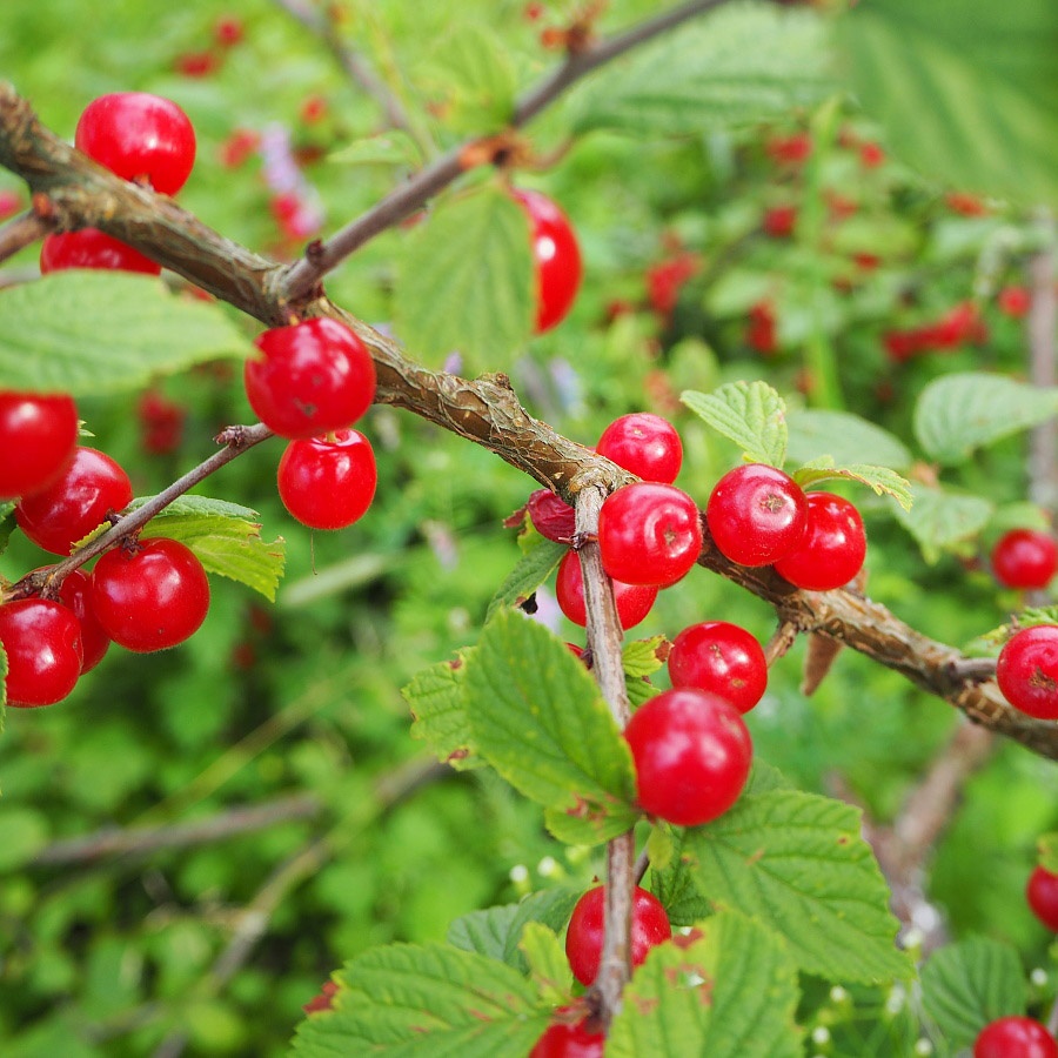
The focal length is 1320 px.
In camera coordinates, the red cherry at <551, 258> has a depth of 13 cm.
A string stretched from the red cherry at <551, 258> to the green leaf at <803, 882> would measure 6 cm.
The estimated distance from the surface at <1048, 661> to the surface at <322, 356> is 8 cm.
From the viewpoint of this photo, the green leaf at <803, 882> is 11 cm away.
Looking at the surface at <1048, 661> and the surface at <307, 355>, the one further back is the surface at <1048, 661>.
